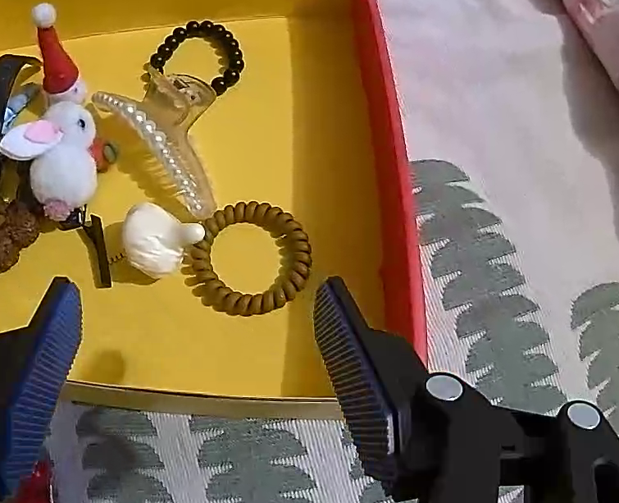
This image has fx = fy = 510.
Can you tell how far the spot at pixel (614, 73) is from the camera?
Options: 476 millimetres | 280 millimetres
280 millimetres
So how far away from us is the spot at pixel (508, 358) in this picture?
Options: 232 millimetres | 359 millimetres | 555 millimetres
232 millimetres
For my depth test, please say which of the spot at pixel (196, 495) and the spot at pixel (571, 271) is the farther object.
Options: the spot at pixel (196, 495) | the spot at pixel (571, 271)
the spot at pixel (571, 271)
